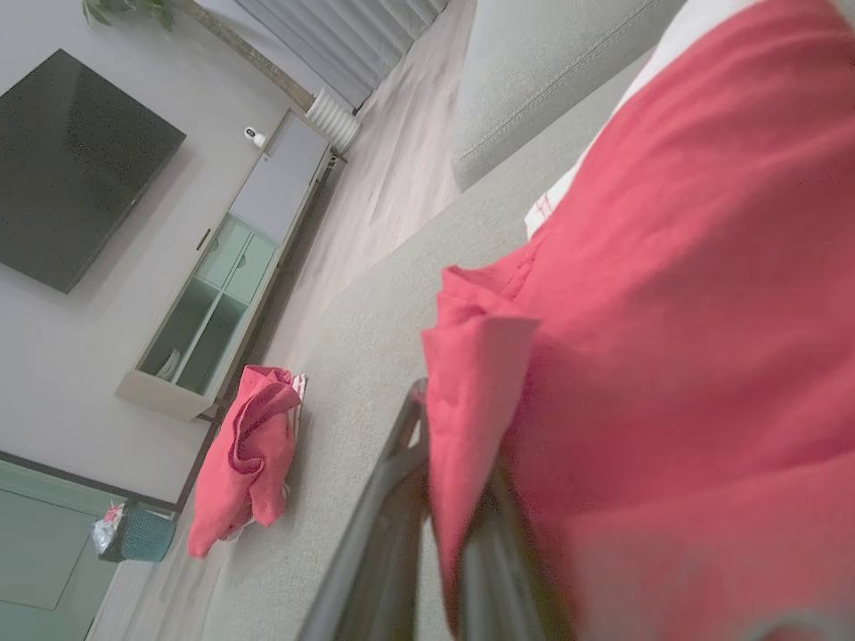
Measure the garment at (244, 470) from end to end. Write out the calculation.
True span ≈ 16.7 cm
Endpoints: (234, 531), (262, 366)
Span in the image = √((262 − 234)² + (531 − 366)²) = 167 px
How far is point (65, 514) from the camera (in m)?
2.331
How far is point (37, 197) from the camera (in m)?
2.002
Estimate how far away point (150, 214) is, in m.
2.440
